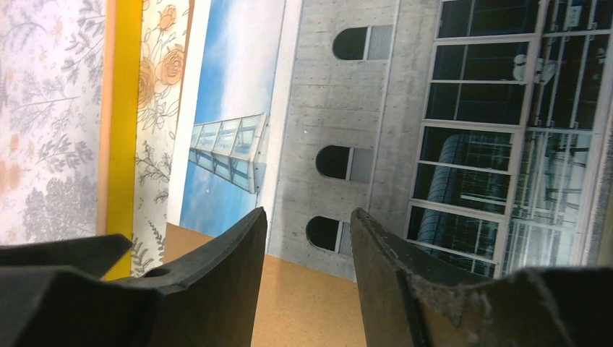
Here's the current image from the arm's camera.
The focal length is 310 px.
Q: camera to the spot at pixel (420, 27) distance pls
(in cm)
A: I'd say 14.1 cm.
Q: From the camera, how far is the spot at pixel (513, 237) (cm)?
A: 12.2 cm or so.
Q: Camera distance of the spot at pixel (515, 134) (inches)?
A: The spot at pixel (515, 134) sits about 4.8 in away.
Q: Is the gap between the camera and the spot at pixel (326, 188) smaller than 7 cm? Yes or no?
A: no
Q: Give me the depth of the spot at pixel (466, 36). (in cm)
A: Roughly 13.1 cm from the viewpoint.
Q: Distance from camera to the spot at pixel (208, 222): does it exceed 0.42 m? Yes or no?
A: no
